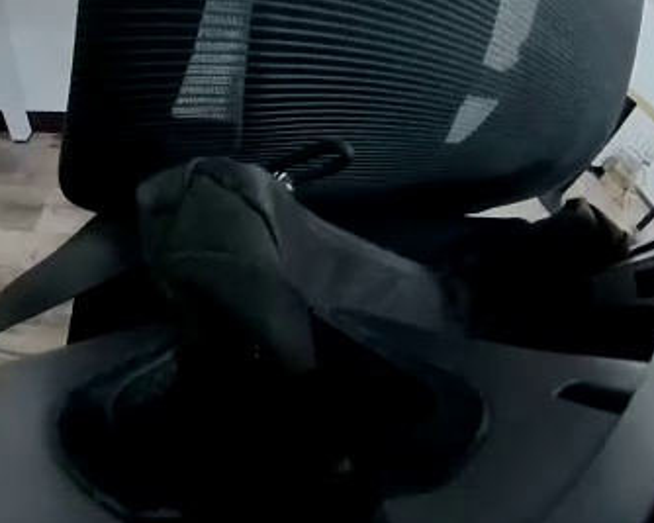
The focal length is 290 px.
Need depth of point column 12, row 128 from the camera.
(a) 32.2 in (b) 12.1 in (c) 52.5 in (d) 19.7 in
d
Need depth of point column 71, row 8 from the camera.
(a) 13.4 in (b) 24.8 in (c) 85.1 in (d) 46.0 in
a
Need depth of point column 2, row 210 from the camera.
(a) 9.4 in (b) 36.1 in (c) 70.8 in (d) 18.4 in
d
Need depth of point column 14, row 6 from the camera.
(a) 10.2 in (b) 7.0 in
a
Need depth of point column 6, row 2 from the camera.
(a) 9.5 in (b) 14.8 in
a
Need depth of point column 4, row 212 from the camera.
(a) 18.4 in (b) 10.3 in (c) 33.0 in (d) 59.0 in
a
How distant is point column 46, row 161 from point column 6, row 2?
(a) 35.0 in (b) 17.5 in
b
